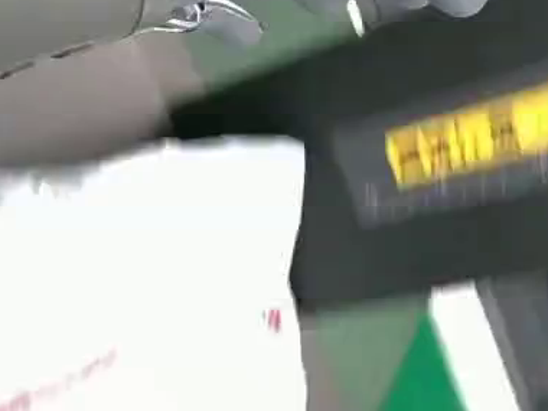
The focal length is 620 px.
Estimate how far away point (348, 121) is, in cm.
29.2
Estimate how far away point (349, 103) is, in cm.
28.9
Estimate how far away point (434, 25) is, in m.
0.263
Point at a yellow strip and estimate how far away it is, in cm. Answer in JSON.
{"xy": [499, 131], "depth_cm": 26.5}
